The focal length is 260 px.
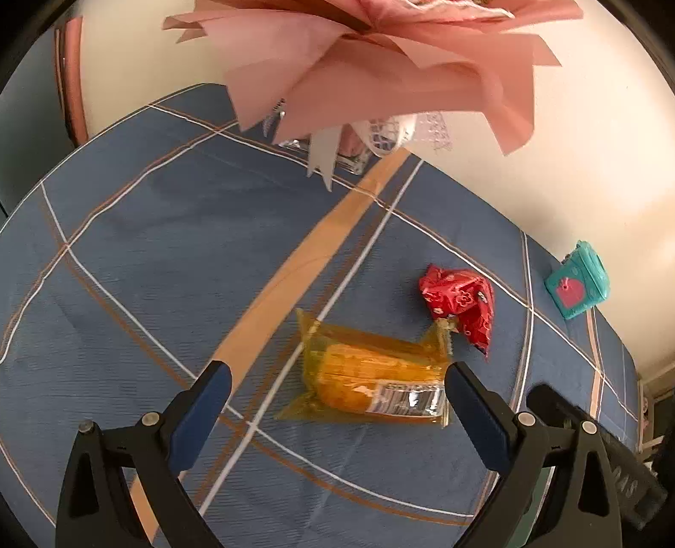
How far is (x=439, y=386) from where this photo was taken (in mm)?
127

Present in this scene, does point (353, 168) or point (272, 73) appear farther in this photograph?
point (353, 168)

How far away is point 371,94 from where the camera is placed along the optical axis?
0.435 ft

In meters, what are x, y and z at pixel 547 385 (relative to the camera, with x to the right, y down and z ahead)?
(0.122, 0.062, 0.105)

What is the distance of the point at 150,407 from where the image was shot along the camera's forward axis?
11.3cm

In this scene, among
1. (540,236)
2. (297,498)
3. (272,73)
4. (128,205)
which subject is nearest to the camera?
(297,498)

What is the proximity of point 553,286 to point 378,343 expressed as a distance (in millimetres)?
312

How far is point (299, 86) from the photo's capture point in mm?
153

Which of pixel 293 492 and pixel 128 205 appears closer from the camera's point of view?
pixel 293 492

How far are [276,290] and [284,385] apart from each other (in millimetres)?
66

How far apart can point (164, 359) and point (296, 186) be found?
0.616 feet

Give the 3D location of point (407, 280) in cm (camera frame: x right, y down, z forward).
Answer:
(5.8, 0.5, 21.4)

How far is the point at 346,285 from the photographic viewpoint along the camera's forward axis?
196 mm

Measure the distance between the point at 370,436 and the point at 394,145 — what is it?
19.4 cm

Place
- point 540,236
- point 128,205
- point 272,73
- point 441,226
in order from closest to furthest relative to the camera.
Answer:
point 272,73 < point 128,205 < point 441,226 < point 540,236

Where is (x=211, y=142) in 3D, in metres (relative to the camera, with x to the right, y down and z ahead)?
(-0.147, -0.157, 0.255)

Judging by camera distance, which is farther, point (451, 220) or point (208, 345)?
point (451, 220)

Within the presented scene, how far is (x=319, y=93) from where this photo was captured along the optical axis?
5.82 inches

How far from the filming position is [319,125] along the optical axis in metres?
0.143

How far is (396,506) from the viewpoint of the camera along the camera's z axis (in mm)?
118

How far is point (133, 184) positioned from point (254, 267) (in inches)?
6.84

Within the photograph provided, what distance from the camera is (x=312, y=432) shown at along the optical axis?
5.35 inches
